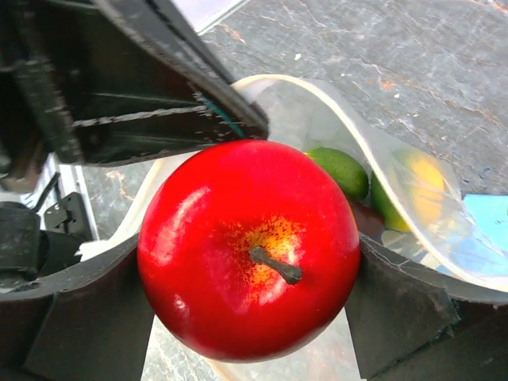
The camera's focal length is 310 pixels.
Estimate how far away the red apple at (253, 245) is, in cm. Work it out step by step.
Physical span ≈ 7.2 cm
Edge pixels: (169, 330), (325, 173)
Apparent span = sqrt((325 - 169)^2 + (330 - 173)^2) = 221 px
Distance from the camera = focal length * physical span / apparent span = 310 * 7.2 / 221 = 10.1 cm
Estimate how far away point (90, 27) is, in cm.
9.1
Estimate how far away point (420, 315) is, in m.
0.072
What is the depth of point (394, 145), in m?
0.345
